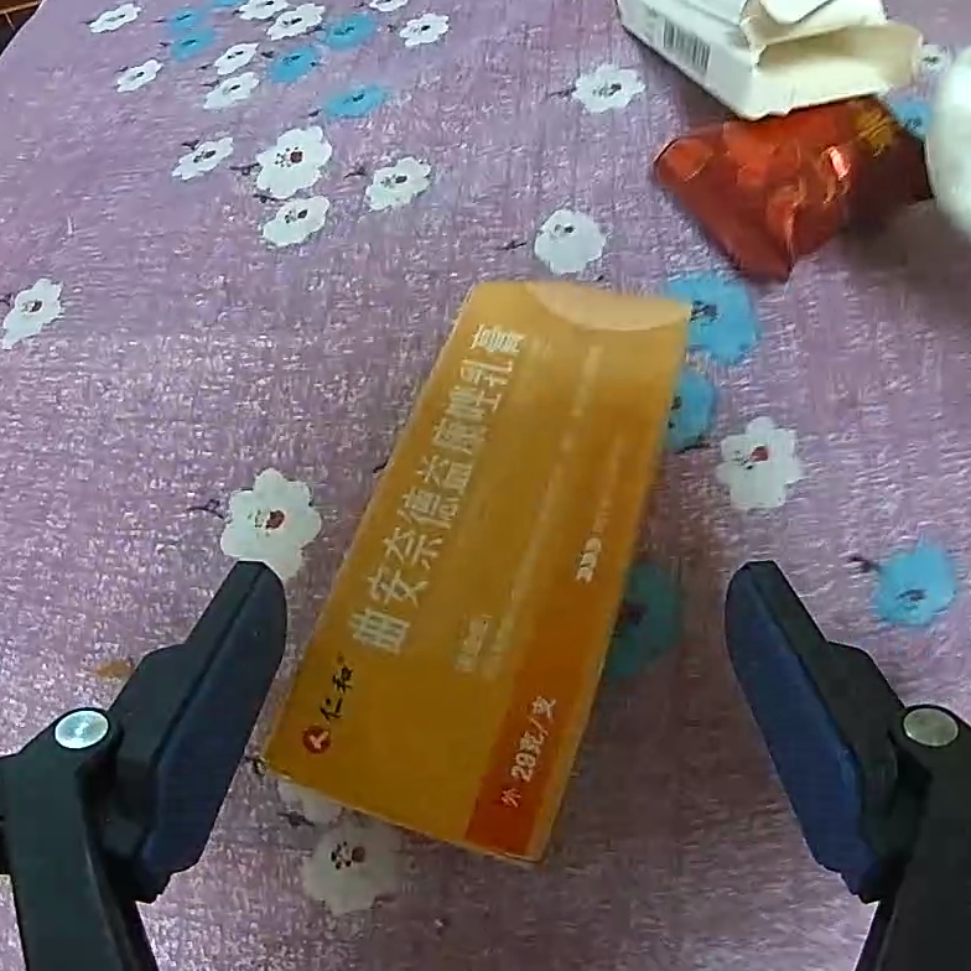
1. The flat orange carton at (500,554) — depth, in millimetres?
I'd estimate 122 millimetres.
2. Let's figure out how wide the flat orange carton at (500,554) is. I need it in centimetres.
Looks like 4.6 centimetres.
